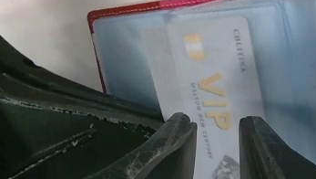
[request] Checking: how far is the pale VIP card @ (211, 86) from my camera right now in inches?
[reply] around 6.8 inches
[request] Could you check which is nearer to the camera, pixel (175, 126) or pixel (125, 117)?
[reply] pixel (175, 126)
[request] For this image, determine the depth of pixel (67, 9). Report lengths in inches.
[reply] around 10.1 inches
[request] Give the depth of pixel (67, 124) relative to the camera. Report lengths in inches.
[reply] around 7.6 inches
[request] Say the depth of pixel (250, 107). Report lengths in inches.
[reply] around 6.4 inches
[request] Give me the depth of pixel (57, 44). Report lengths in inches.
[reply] around 10.9 inches
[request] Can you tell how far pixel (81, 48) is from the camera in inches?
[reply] around 10.1 inches
